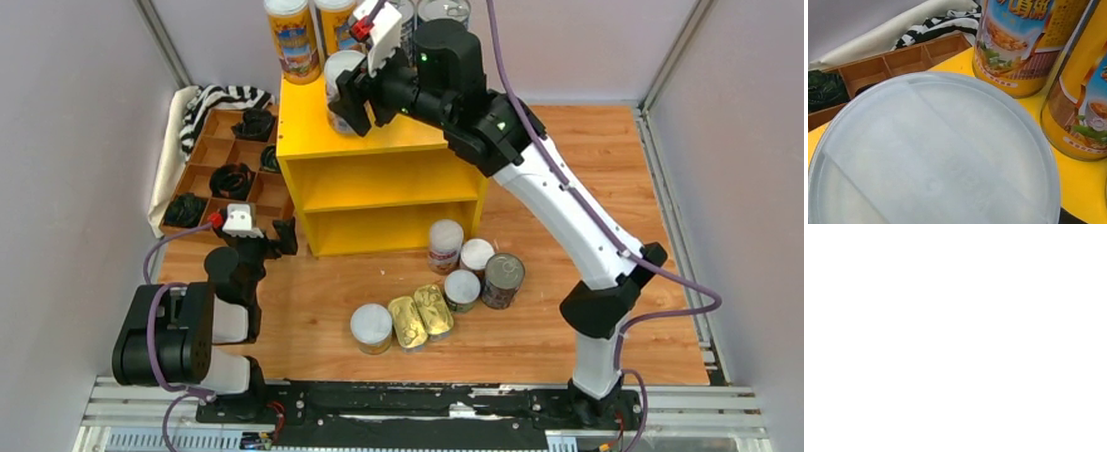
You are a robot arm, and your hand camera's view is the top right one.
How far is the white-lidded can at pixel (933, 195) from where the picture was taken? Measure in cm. ~9.4 centimeters
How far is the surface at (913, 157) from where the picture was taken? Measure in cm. ~9.7 centimeters
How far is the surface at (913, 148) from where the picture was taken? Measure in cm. ~9.7 centimeters
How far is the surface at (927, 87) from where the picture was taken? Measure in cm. ~10.4 centimeters
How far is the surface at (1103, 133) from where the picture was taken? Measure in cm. ~23.4 centimeters
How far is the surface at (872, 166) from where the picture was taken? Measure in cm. ~9.5 centimeters
